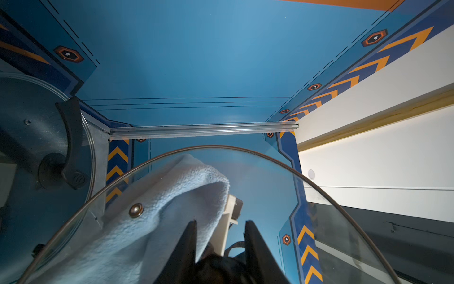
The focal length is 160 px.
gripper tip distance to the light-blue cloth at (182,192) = 7.8 centimeters
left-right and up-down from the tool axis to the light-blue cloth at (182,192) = left by 4.1 centimeters, down by 3.1 centimeters
